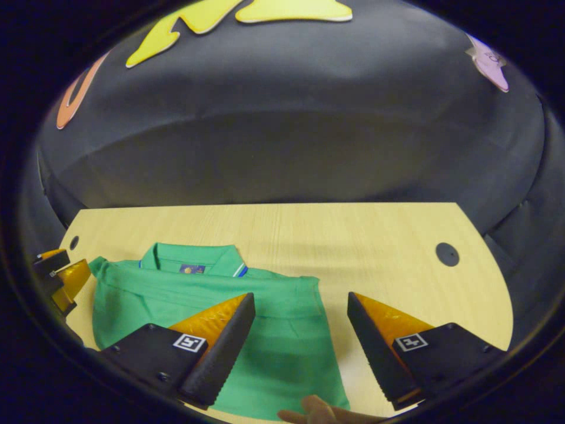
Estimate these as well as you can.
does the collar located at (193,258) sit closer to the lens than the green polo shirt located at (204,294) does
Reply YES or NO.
NO
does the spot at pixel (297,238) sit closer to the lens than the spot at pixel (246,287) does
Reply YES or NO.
NO
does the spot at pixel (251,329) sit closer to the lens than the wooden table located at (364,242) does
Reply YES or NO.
YES
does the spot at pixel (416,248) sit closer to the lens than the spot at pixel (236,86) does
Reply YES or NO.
NO
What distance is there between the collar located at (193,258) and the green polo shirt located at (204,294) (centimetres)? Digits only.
6.7
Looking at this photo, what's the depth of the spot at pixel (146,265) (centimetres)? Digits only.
22.3
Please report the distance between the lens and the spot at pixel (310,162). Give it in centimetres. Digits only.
27.8
